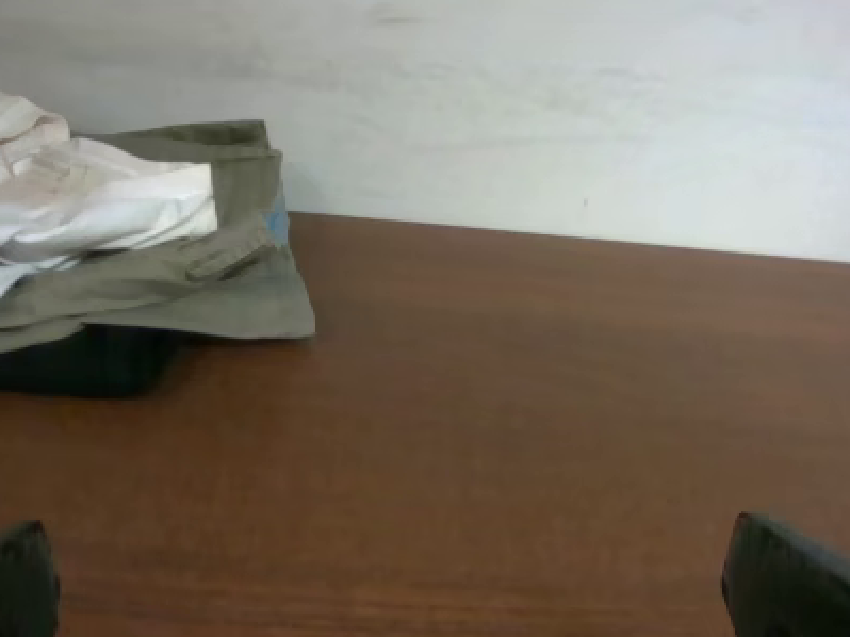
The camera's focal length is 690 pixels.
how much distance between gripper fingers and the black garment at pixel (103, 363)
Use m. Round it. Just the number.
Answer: 0.32
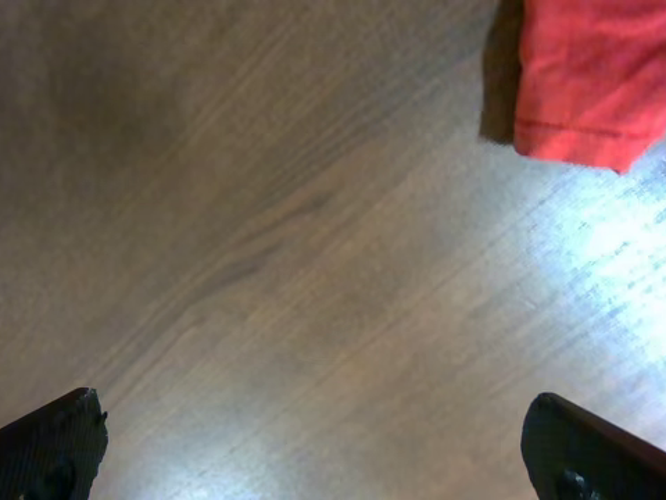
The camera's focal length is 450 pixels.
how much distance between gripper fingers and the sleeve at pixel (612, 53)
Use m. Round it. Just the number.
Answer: 0.19
